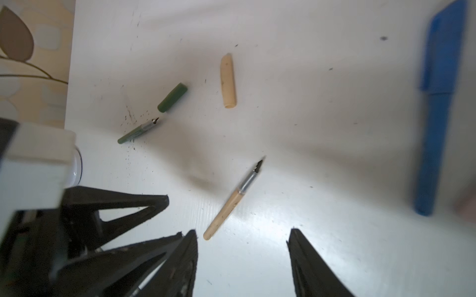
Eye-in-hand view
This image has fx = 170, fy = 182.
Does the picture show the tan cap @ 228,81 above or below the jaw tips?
The tan cap @ 228,81 appears above the jaw tips in the picture.
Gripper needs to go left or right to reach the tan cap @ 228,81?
Left for the tan cap @ 228,81.
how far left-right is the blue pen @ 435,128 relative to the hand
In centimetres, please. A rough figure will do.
13 cm to the right, approximately.
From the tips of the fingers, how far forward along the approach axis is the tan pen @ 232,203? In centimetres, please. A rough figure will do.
9 cm from the fingertips.
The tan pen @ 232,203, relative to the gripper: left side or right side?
Going by the photo, left.
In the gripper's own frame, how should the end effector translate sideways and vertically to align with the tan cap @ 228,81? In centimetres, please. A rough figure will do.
To center the tan cap @ 228,81 on the tool axis, the gripper moves 2 cm to the left and 6 cm up.
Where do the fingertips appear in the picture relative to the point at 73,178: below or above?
The fingertips appear below the point at 73,178 in the picture.
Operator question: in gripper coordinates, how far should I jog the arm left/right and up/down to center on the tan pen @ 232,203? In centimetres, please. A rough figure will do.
Move the gripper 1 cm to the left and 6 cm down.
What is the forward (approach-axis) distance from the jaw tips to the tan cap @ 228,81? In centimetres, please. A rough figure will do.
That'd be 15 cm.
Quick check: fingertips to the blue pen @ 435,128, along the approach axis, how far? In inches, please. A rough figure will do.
Approximately 2 in.
